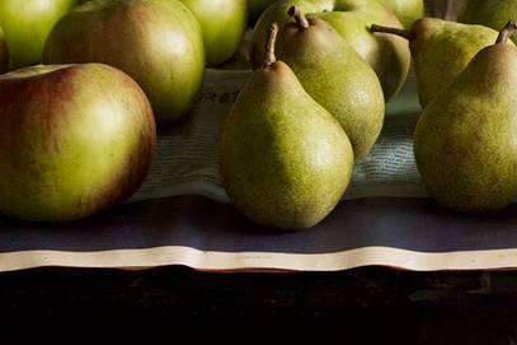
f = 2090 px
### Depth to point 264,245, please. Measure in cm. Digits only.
101.0

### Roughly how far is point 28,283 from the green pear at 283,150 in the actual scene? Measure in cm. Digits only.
13.4

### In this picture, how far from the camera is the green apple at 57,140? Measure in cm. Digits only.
100.3

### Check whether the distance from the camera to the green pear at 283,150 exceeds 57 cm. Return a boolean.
True

